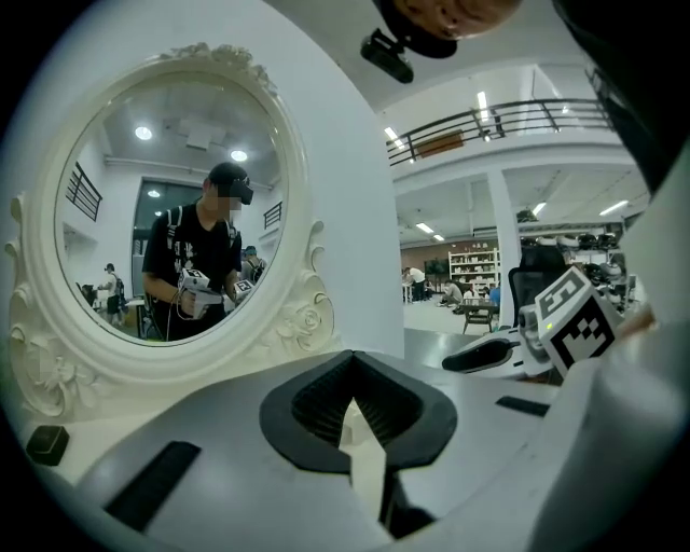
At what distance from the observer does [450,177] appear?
6.757ft

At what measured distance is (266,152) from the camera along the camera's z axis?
0.30 meters

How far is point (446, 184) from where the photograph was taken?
225.0 cm

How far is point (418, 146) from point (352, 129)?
2875 millimetres

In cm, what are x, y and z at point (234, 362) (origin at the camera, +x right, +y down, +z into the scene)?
(-18.9, 14.8, 22.0)

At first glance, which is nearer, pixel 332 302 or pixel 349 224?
pixel 332 302

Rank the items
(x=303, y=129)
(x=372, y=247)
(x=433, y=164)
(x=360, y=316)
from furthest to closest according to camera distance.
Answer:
(x=433, y=164) > (x=372, y=247) > (x=360, y=316) > (x=303, y=129)

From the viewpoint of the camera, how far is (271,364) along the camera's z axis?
274 mm

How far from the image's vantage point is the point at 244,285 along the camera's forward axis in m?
0.27

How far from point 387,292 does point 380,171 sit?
0.59 m

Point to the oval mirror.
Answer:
[163,215]

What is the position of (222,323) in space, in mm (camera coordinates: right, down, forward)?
(-203, 80, 220)

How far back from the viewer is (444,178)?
6.944ft

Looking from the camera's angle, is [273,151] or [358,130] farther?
[358,130]

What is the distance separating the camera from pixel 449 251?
16.849 ft

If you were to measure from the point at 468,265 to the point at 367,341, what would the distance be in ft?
20.02

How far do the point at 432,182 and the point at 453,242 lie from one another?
380.8cm

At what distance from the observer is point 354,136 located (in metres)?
0.55
